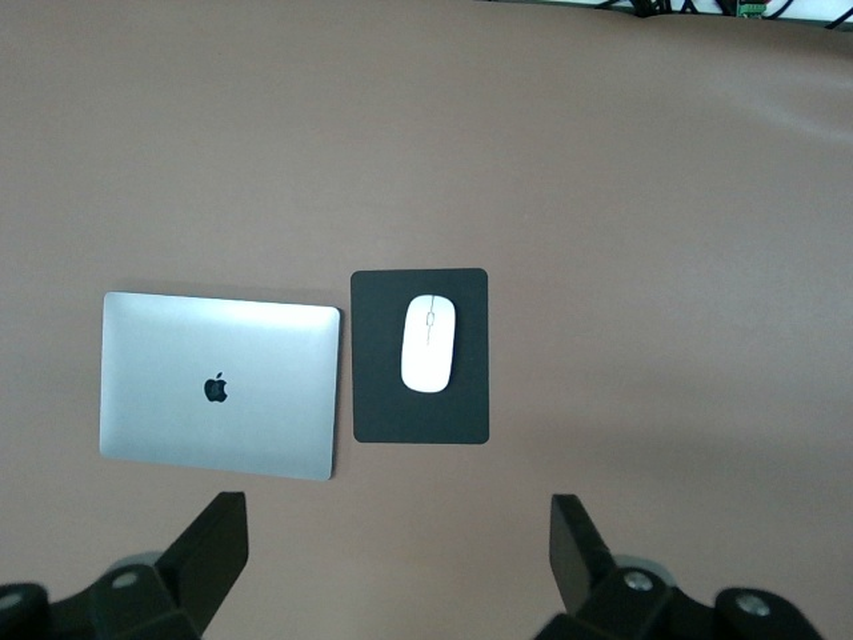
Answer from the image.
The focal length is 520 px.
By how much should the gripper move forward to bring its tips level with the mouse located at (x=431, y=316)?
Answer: The fingertips would draw level with the mouse located at (x=431, y=316) after a forward move of 440mm.
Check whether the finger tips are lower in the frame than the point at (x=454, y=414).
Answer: Yes.
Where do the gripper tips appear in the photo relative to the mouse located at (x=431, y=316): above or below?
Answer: The gripper tips appear below the mouse located at (x=431, y=316) in the photo.
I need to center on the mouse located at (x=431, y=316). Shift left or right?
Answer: To line up with the mouse located at (x=431, y=316), the gripper must shift right.
